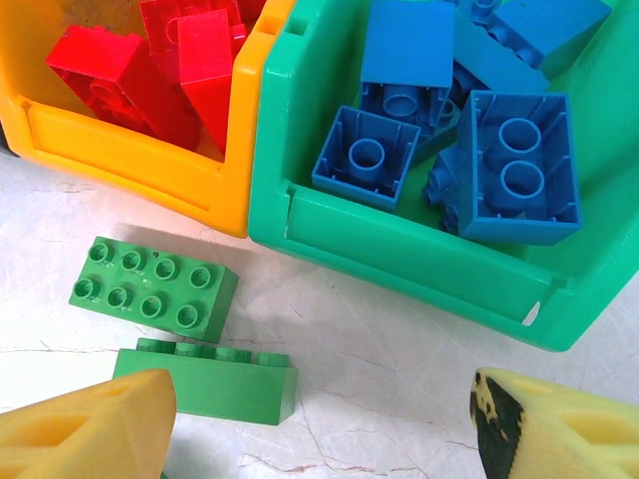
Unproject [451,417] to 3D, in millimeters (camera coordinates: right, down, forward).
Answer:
(52, 71, 157)

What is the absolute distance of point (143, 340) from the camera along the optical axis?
0.150 meters

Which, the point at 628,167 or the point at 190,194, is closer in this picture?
the point at 628,167

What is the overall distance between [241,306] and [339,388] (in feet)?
0.183

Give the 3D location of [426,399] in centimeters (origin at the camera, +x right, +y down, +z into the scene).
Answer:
(4.3, 6.5, 16.0)

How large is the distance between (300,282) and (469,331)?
7.5 centimetres

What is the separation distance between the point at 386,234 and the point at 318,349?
0.209ft

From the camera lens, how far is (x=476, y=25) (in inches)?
6.73

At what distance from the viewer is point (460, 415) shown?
15.7 centimetres

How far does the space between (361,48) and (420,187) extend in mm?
66

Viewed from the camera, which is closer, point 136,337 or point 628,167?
point 628,167

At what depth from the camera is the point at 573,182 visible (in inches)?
4.75

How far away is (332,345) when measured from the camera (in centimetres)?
17.0

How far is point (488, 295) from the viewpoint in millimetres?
134

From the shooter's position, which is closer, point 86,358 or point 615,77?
point 615,77

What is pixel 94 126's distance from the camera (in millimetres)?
160

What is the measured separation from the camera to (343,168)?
0.156 meters
